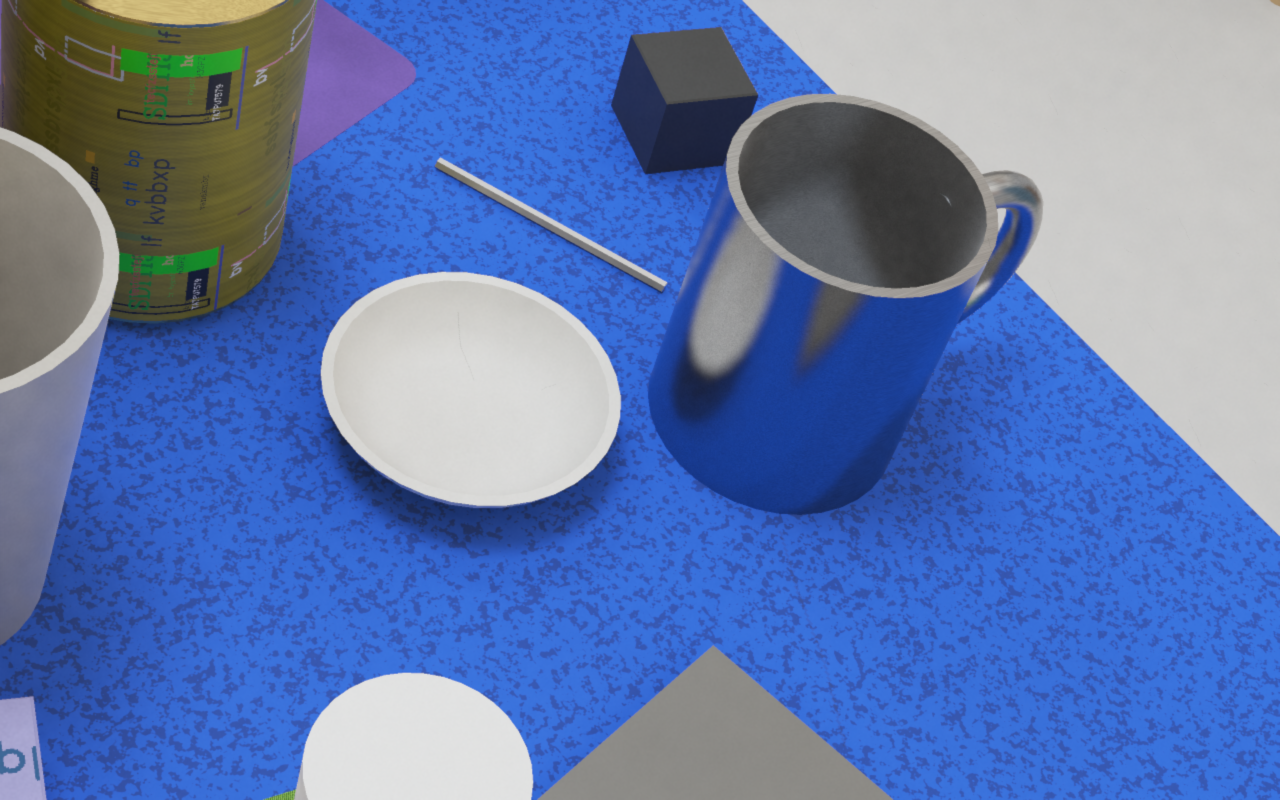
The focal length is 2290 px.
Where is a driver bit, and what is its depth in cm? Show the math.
Pixel: (551, 225)
Opposite edges: (436, 162), (665, 288)
Apparent size = √((665 - 436)² + (288 - 162)²) = 261 px
True size ≈ 7.5 cm
Distance = focal length · true size / apparent size = 2290 · 7.5 / 261 = 65.8 cm
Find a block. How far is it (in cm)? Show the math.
Pixel: (682, 98)
Opposite edges: (677, 31), (692, 168)
Apparent size = √((692 - 677)² + (168 - 31)²) = 138 px
True size ≈ 4.0 cm
Distance = focal length · true size / apparent size = 2290 · 4.0 / 138 = 66.4 cm
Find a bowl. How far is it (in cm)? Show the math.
Pixel: (470, 389)
Opposite edges: (323, 390), (618, 390)
Apparent size = 618 - 323 = 295 px
True size ≈ 7.6 cm
Distance = focal length · true size / apparent size = 2290 · 7.6 / 295 = 59.0 cm
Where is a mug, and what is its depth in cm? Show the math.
Pixel: (810, 345)
Opposite edges: (720, 494), (921, 120)
Apparent size = √((921 - 720)² + (494 - 120)²) = 425 px
True size ≈ 10.9 cm
Distance = focal length · true size / apparent size = 2290 · 10.9 / 425 = 58.7 cm
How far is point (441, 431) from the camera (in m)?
0.588
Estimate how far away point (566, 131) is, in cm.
67.6
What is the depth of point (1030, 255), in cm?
179.1
